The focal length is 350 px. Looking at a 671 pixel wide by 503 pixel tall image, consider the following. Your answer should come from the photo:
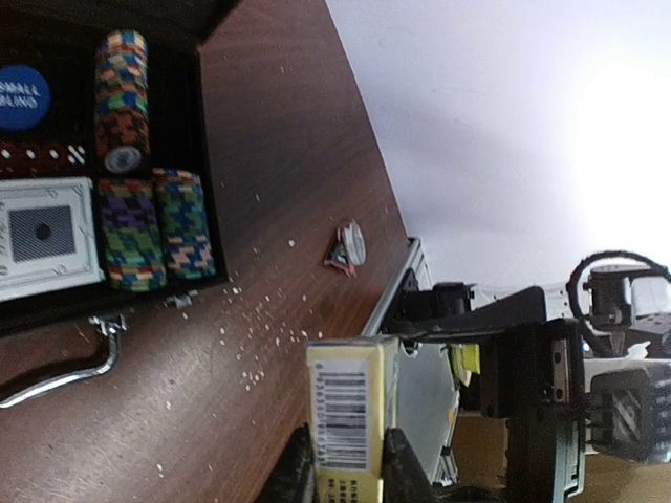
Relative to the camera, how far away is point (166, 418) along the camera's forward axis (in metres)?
0.23

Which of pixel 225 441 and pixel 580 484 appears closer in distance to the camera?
pixel 580 484

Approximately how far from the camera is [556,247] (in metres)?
0.69

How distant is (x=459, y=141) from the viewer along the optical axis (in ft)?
2.13

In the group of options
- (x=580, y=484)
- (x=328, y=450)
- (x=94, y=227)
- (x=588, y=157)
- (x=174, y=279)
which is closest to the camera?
(x=328, y=450)

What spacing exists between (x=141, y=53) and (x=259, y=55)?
21.5 cm

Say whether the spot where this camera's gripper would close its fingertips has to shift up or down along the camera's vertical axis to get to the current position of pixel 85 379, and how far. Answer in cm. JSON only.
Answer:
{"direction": "down", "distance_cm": 2.2}

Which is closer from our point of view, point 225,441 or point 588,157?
point 225,441

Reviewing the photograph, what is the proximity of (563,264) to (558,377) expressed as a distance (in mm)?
685

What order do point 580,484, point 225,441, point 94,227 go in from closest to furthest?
point 580,484 → point 94,227 → point 225,441

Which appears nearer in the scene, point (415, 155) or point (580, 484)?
point (580, 484)

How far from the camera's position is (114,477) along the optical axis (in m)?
0.18

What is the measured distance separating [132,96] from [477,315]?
0.25 metres

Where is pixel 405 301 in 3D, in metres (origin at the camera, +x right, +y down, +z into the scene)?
(0.112, 0.072, 0.640)

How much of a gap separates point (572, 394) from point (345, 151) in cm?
48.0

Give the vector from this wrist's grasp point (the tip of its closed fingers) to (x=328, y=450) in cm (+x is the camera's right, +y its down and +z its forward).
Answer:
(-0.5, -0.5, -1.2)

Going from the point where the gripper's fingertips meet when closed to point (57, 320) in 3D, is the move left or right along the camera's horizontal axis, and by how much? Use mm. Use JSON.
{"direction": "left", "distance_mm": 156}

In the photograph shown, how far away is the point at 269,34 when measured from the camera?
1.300 ft

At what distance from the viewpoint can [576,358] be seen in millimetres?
148

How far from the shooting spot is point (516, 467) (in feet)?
0.52

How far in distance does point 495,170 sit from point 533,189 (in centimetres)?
9.0

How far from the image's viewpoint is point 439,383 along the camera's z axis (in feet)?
2.74

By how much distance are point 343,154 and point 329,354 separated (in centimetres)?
49.3

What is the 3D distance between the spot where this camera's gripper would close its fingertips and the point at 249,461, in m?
0.26

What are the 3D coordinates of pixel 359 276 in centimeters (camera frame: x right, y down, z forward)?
(2.2, 2.1, 53.1)

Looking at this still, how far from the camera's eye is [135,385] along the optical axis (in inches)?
8.34

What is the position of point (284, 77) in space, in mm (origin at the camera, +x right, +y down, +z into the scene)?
(-78, -243, 417)
